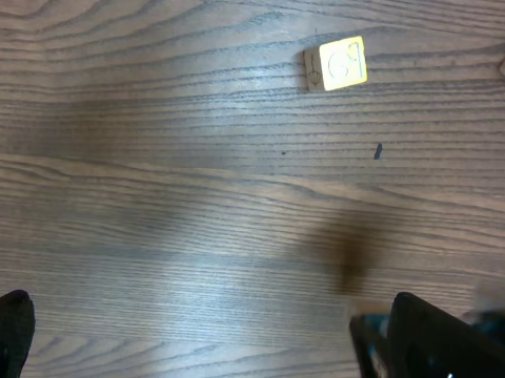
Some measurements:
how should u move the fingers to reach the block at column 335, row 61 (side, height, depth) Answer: right: 85 mm / up: 50 mm / forward: 168 mm
